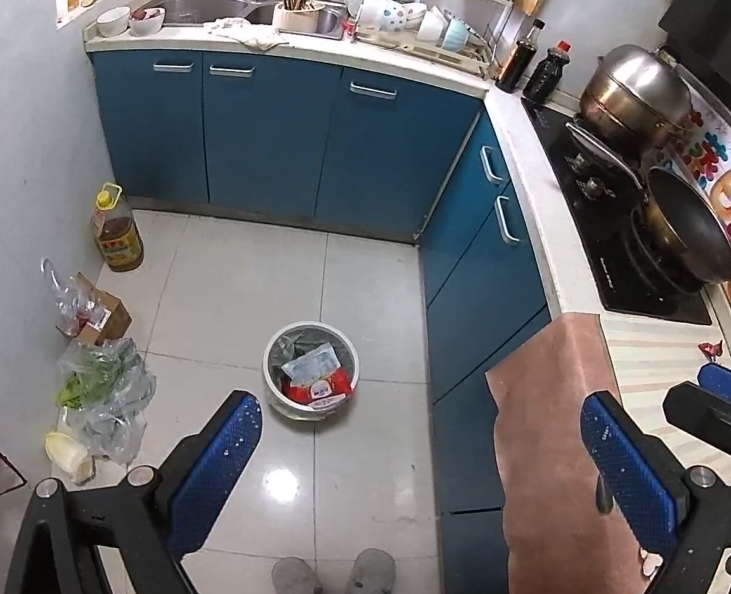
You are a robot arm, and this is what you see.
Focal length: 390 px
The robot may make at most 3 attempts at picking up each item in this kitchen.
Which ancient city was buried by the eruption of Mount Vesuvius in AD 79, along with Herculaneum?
Pompeii
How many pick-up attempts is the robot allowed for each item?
It is allowed at most 3 attempts per item.
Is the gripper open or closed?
Open
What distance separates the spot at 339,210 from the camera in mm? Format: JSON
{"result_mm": 1403}
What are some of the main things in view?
Blue cabinets, trash bin, stove, pans, bottles, plastic bags, cardboard box
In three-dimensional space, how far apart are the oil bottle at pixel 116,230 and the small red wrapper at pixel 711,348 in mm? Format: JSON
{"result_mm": 1727}
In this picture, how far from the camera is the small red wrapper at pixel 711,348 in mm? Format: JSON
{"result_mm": 588}
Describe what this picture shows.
A home kitchen seen from above, with a worktop running around a tiled floor where a few items have been left.
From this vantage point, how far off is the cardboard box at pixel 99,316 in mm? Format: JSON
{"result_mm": 1018}
